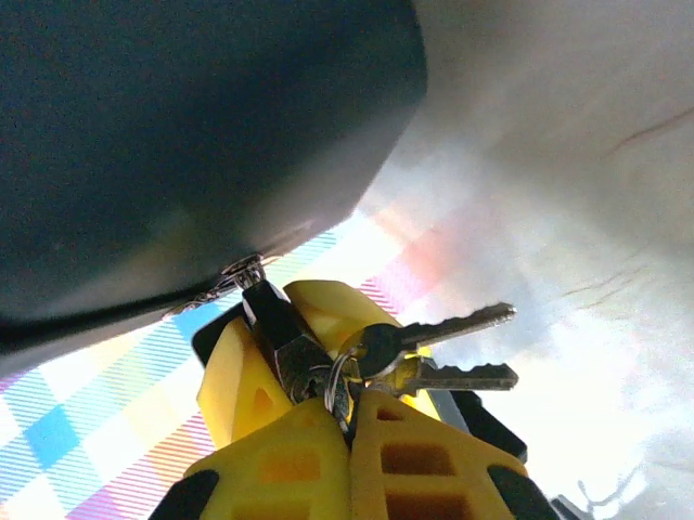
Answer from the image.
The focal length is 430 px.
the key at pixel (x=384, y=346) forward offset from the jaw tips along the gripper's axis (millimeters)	15
